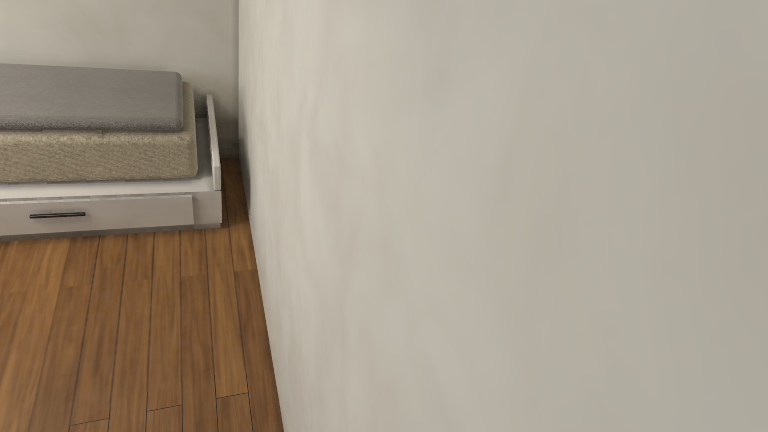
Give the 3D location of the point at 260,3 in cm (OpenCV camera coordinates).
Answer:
(-52.2, -89.8, 199.1)

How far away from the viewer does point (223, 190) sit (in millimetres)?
3202

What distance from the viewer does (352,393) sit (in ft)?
3.327

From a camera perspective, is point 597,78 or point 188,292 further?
point 188,292

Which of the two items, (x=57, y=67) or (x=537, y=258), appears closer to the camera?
(x=537, y=258)

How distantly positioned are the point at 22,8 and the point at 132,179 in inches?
42.25

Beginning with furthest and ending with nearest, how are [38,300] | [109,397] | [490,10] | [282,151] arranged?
[38,300] > [109,397] > [282,151] > [490,10]

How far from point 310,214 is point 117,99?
1878 millimetres

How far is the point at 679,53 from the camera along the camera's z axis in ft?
0.950

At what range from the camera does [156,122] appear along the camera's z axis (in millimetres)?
2501

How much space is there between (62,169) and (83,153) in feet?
0.490

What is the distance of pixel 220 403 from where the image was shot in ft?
6.901

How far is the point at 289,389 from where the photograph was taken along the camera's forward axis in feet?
6.069

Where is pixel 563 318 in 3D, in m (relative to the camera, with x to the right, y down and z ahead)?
(0.151, 0.086, 0.397)

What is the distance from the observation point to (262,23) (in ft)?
6.461

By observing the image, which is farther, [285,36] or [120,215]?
[120,215]

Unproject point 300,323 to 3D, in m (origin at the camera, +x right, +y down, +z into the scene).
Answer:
(-0.274, 0.353, 1.545)

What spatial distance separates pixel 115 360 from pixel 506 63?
7.612 ft

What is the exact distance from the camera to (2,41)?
8.625 feet

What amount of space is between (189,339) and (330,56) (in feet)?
5.928

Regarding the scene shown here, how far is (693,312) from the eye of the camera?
29.1 centimetres

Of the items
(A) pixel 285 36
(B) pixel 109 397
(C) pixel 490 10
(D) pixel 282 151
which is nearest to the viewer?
(C) pixel 490 10

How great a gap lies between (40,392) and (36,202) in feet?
3.208
